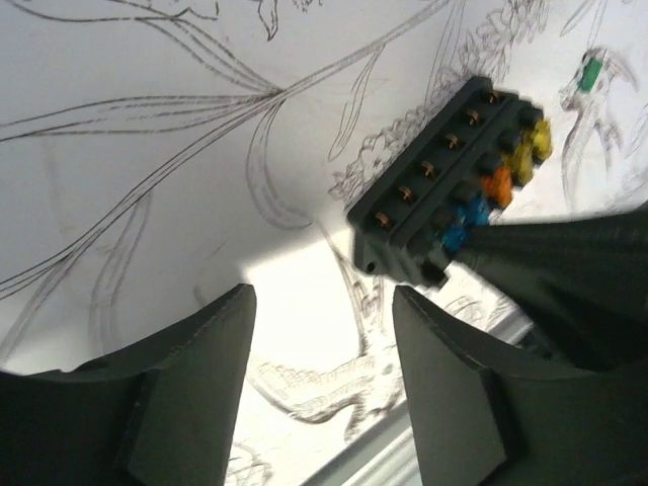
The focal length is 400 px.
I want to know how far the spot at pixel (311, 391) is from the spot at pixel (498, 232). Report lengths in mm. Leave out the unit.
120

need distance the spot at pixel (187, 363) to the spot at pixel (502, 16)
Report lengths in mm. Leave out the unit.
196

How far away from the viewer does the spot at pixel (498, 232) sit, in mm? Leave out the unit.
146

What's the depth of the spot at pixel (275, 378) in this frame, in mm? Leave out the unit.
182

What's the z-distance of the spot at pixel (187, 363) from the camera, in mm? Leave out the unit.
83

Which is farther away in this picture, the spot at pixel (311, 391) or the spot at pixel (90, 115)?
spot at pixel (311, 391)

